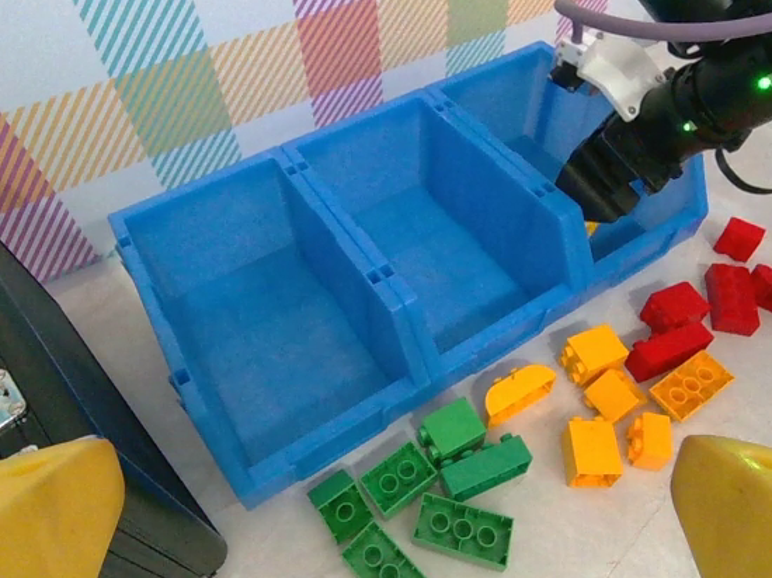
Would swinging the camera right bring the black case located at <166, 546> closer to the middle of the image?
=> no
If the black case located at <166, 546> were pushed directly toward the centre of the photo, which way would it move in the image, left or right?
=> right
